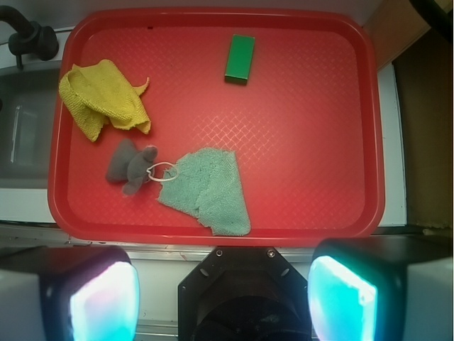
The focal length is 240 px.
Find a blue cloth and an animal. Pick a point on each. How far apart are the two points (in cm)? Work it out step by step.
Blue cloth: pixel (209, 187), depth ≈ 28.1 cm
Animal: pixel (129, 165), depth ≈ 25.2 cm
Offset across the image ≈ 9.0 cm
Depth offset = 28.1 − 25.2 = 2.9 cm
Straight-line distance = √(offset across the image² + depth offset²) = √(9.0² + 2.9²) = 9.5 cm
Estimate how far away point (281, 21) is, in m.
0.30
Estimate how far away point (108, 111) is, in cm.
25.8
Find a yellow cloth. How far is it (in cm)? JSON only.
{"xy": [103, 99], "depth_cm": 26.5}
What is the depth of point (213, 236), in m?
0.27
